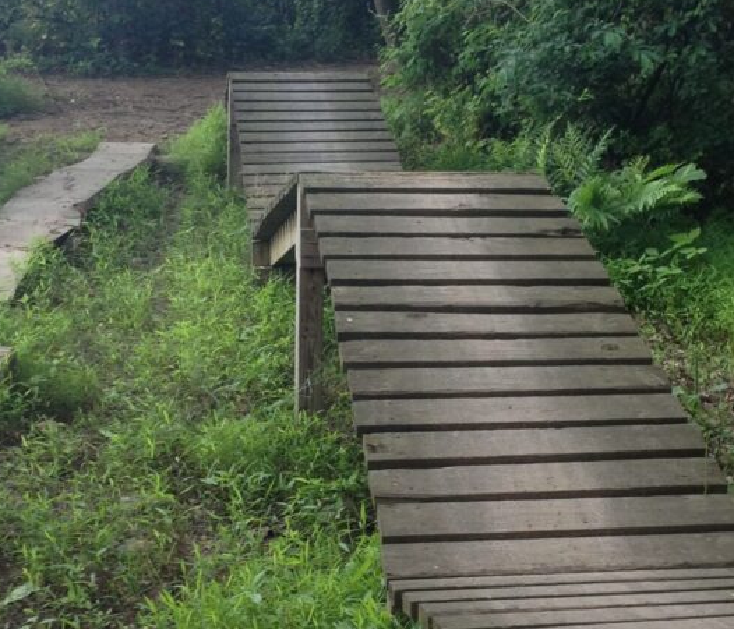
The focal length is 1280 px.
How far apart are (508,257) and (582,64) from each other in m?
3.92

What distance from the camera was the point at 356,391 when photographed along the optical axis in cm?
485

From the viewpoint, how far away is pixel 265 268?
26.7 feet

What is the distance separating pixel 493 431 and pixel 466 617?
1239 mm

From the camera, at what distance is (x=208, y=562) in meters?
4.89

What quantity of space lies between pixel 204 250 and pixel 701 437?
16.3 ft

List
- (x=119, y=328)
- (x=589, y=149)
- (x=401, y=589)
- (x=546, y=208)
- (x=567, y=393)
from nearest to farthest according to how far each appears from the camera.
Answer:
(x=401, y=589)
(x=567, y=393)
(x=546, y=208)
(x=119, y=328)
(x=589, y=149)

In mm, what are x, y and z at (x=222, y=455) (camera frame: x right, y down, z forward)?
(-627, 617, 5733)

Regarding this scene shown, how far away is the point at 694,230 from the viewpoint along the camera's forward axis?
828cm

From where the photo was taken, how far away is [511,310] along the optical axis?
5401mm

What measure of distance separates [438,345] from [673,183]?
11.7 ft

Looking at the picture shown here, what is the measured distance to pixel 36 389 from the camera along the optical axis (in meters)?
6.44

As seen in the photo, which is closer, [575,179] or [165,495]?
[165,495]

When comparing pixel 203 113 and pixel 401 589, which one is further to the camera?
pixel 203 113

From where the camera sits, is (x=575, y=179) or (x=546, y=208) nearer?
(x=546, y=208)

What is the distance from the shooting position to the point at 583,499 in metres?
4.46

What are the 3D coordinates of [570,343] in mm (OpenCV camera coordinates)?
(834, 121, 5226)

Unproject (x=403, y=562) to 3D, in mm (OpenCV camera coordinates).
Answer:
(122, 801, 4173)

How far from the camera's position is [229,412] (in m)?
6.21

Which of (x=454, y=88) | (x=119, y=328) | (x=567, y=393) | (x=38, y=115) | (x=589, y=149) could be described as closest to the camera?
(x=567, y=393)

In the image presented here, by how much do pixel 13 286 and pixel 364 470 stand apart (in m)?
3.07

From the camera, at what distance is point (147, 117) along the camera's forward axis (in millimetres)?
14536

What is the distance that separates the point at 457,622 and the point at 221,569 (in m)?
1.65
